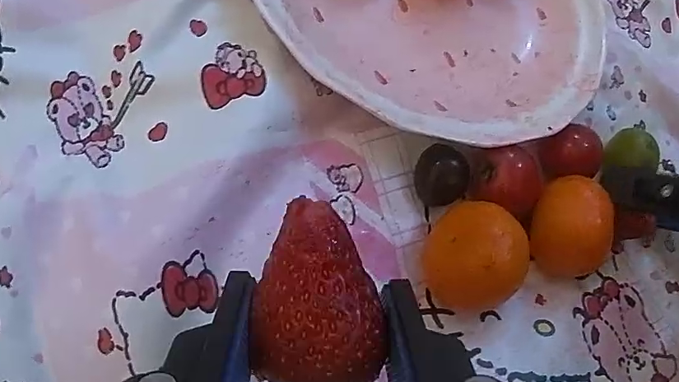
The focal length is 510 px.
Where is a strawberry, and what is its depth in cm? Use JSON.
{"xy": [315, 320], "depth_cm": 9.6}
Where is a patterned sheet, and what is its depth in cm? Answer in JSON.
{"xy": [18, 116], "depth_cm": 18.5}
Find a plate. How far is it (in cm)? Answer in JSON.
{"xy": [489, 64], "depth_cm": 24.5}
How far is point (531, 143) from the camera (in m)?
0.217
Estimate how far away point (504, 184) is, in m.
0.197
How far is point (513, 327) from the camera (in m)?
0.188
